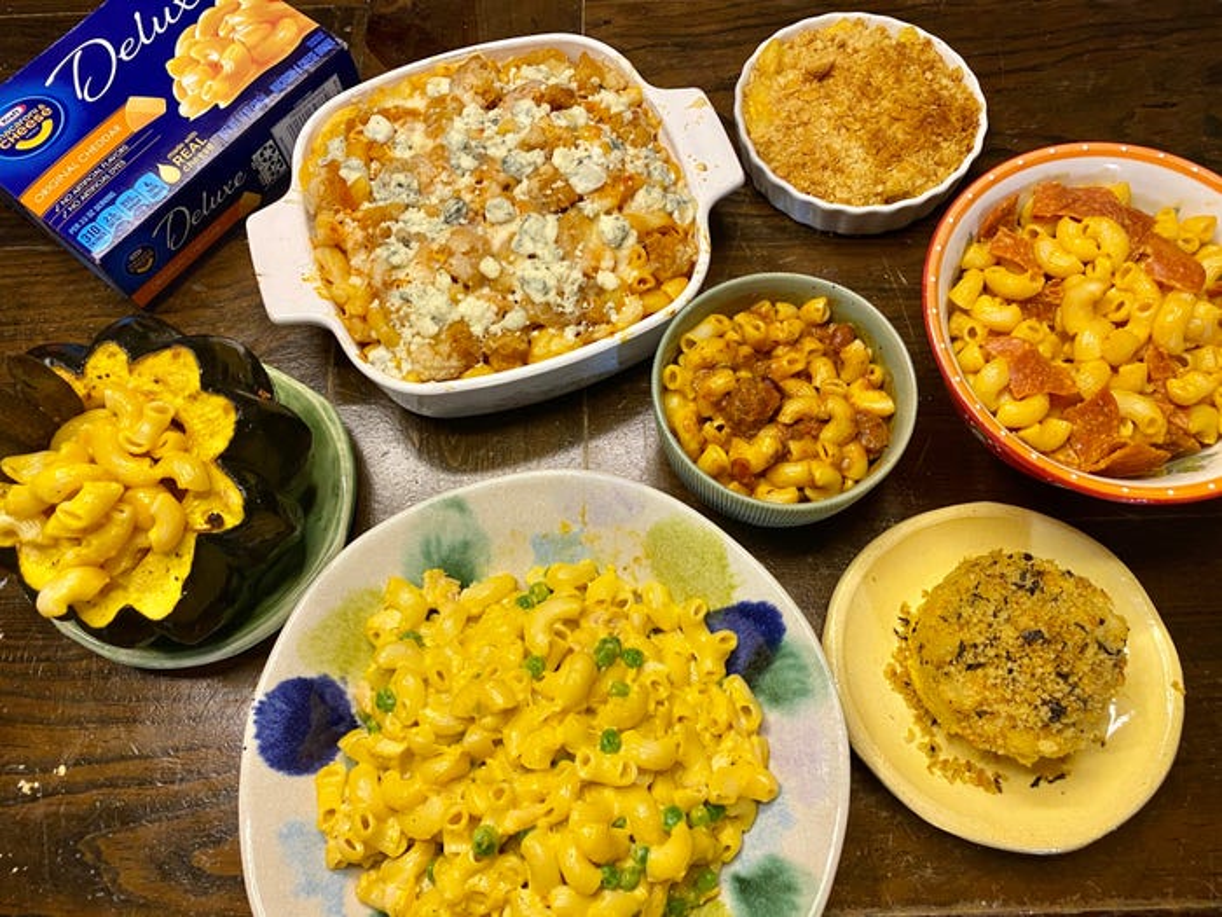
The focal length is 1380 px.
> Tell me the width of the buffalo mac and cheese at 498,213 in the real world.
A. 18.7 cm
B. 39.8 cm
A.
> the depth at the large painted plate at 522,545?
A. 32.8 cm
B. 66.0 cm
B.
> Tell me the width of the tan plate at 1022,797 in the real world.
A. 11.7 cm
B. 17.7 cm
B.
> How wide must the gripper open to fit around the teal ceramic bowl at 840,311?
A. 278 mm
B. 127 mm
B.
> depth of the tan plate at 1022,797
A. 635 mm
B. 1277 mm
A.
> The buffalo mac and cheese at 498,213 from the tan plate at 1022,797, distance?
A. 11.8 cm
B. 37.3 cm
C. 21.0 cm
B.
